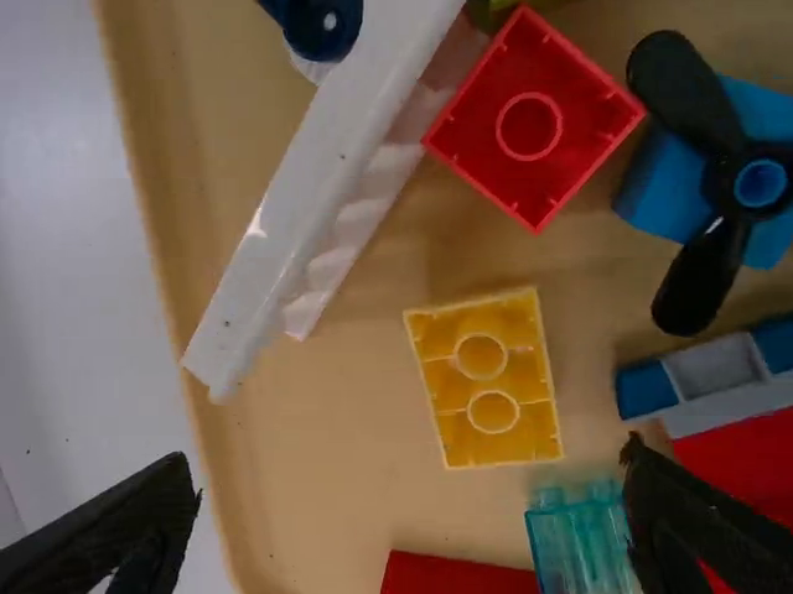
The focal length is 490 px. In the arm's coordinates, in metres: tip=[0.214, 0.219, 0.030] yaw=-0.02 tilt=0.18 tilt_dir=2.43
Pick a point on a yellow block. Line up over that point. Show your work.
Yellow block: at (485, 378)
Where the gripper would land: (426, 395)
Offset right in the picture ≈ 0.015 m
Offset up in the picture ≈ 0.006 m
Picture right, in the arm's axes = (cos(yaw), sin(yaw)) = (cos(-0.02), sin(-0.02)) = (1.000, -0.020)
Picture up, in the arm's axes = (-sin(yaw), cos(yaw)) = (0.020, 1.000)
Move = offset right · picture right + offset up · picture up = 0.015 · (1.000, -0.020) + 0.006 · (0.020, 1.000) = (0.015, 0.006) m
New position = tip + move = (0.214, 0.219) + (0.015, 0.006) = (0.229, 0.225) m
Length of the move = √(0.015² + 0.006²) = 0.016 m
Lined up to begin with (within 0.02 m)? 0.016 < 0.02, so yes
